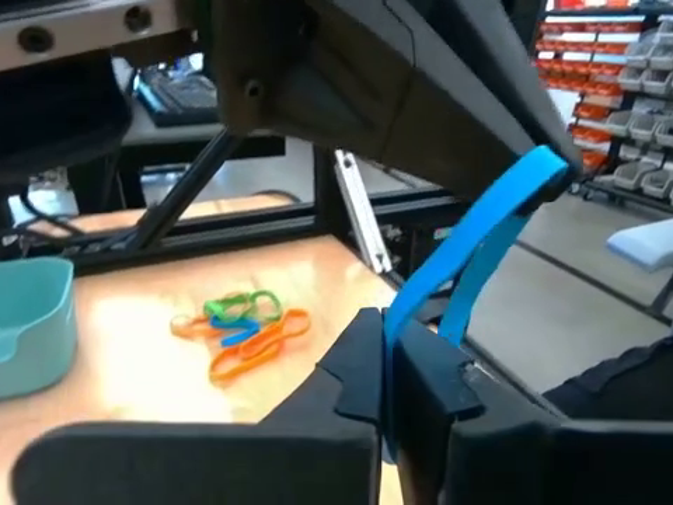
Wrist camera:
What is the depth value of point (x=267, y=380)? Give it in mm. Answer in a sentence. The depth of point (x=267, y=380) is 327 mm.
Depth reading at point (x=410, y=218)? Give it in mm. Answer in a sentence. As far as I can tell, point (x=410, y=218) is 603 mm from the camera.
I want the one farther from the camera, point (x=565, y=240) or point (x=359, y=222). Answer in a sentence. Of point (x=565, y=240) and point (x=359, y=222), the camera is farther from point (x=565, y=240).
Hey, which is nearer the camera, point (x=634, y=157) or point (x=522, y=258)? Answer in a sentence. Looking at point (x=634, y=157) and point (x=522, y=258), what sits nearer the lens is point (x=522, y=258).
